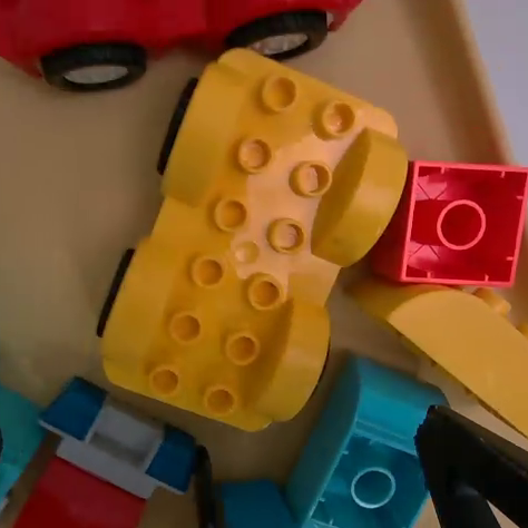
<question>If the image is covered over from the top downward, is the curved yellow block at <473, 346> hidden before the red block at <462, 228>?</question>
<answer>no</answer>
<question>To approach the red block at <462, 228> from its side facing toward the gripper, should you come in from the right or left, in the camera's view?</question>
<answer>left</answer>
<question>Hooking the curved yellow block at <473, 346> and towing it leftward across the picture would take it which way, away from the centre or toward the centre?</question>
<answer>toward the centre</answer>
